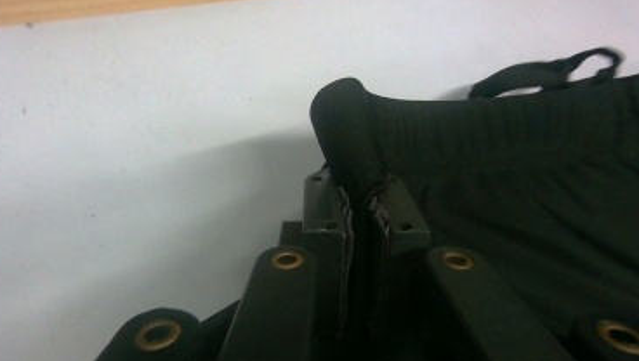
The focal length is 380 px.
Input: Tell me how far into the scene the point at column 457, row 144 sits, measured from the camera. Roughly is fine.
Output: The camera is 16 centimeters from the point at column 457, row 144.
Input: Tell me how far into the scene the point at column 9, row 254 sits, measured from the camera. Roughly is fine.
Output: The camera is 10 centimeters from the point at column 9, row 254.
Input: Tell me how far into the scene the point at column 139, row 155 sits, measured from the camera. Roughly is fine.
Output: The camera is 13 centimeters from the point at column 139, row 155.
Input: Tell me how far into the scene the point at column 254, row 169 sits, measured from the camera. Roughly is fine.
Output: The camera is 13 centimeters from the point at column 254, row 169.
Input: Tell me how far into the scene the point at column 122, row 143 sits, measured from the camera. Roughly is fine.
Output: The camera is 13 centimeters from the point at column 122, row 143.
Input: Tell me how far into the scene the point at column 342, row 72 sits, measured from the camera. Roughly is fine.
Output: The camera is 17 centimeters from the point at column 342, row 72.
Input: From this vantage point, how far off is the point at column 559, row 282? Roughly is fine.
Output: Around 13 centimeters.
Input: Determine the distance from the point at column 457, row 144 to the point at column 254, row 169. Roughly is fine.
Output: Around 9 centimeters, point to point.
